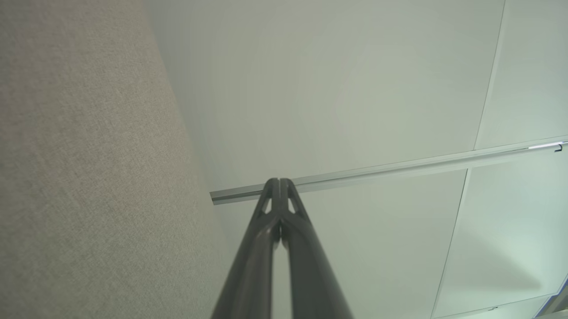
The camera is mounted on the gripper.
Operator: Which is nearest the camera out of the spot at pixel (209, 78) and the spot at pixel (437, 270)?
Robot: The spot at pixel (209, 78)
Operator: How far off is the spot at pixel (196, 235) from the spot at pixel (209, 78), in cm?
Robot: ~48.3 cm
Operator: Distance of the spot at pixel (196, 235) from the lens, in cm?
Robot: ~35.0 cm
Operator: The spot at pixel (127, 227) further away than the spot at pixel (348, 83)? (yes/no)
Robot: No
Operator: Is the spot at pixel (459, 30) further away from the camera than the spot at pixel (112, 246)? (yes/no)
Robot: Yes
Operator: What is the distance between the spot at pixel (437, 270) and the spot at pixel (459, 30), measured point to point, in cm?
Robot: ~102.1 cm
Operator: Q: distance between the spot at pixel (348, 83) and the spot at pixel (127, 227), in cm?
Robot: ~68.9 cm
